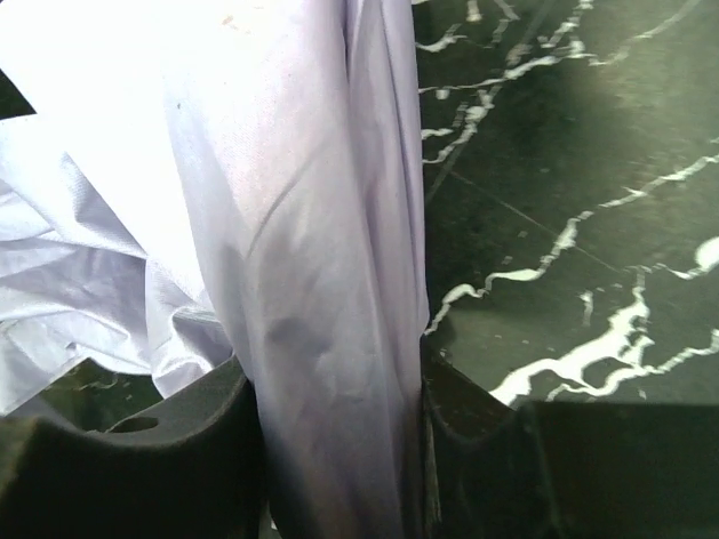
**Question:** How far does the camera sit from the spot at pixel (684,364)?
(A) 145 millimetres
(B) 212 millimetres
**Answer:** A

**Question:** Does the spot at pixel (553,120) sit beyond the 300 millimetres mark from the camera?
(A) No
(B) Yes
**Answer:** A

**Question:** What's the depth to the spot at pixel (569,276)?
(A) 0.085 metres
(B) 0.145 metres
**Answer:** B

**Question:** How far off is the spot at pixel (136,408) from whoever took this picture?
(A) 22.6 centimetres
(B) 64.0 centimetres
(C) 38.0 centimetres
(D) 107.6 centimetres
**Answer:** A

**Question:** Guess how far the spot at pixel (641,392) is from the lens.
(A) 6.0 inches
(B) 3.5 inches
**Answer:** A

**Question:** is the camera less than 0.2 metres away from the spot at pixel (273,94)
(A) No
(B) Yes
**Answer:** B

